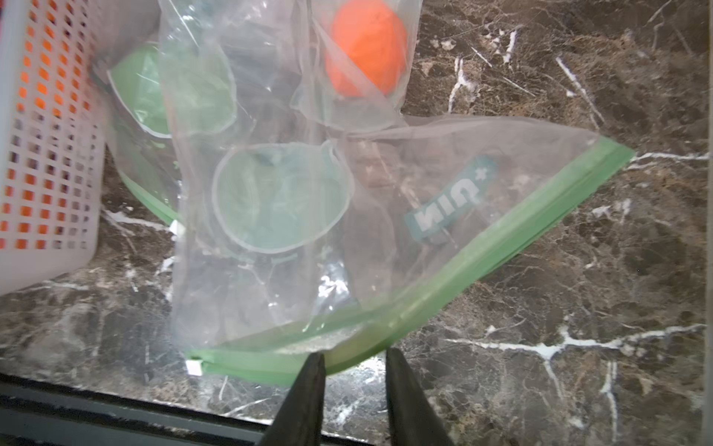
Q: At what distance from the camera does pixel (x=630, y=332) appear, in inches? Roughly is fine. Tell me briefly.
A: In camera coordinates, pixel (x=630, y=332) has a depth of 10 in.
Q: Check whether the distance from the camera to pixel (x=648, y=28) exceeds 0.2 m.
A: Yes.
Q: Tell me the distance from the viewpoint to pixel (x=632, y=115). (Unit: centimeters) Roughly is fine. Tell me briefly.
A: Relative to the camera, pixel (x=632, y=115) sits at a depth of 28 cm.
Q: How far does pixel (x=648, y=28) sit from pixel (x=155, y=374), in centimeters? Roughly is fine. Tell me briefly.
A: Taking depth into account, pixel (x=155, y=374) and pixel (x=648, y=28) are 63 cm apart.
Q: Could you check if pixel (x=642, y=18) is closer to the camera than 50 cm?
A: Yes.
